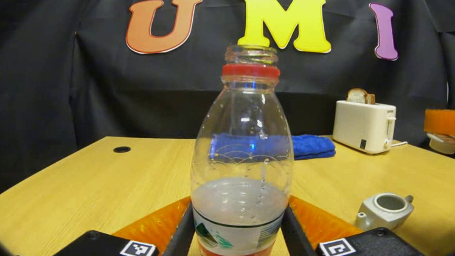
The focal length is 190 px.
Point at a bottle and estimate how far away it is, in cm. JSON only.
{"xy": [243, 153], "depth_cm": 9.3}
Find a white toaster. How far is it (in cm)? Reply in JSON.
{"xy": [364, 122], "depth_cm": 46.4}
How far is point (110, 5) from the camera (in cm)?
51.1
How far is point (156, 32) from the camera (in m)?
0.558
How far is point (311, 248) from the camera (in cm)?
6.9
